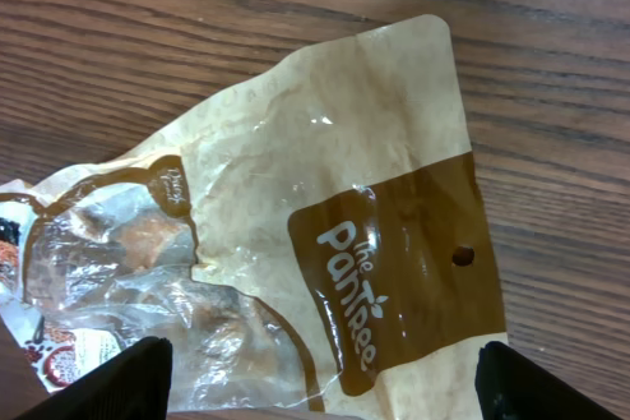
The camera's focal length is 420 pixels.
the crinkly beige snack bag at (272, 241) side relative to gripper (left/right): Left.
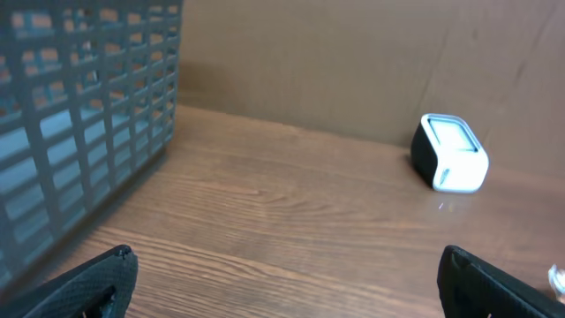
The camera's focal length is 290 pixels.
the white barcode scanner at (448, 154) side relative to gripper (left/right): Right.
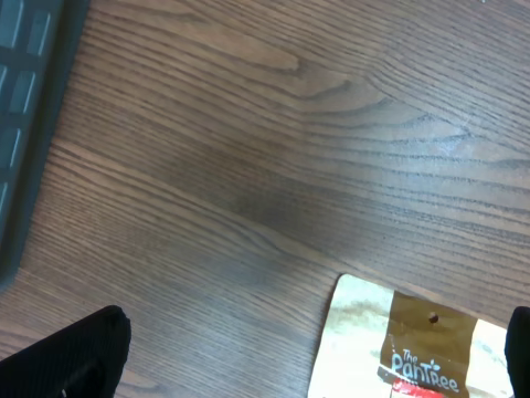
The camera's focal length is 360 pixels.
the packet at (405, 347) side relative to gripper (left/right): Right.
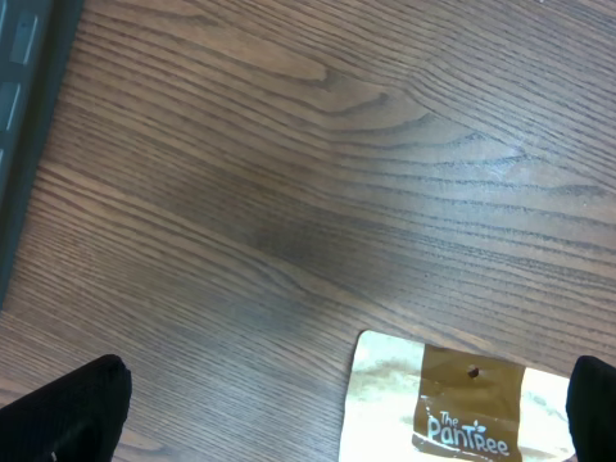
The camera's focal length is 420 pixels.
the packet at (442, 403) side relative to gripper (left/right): Right.
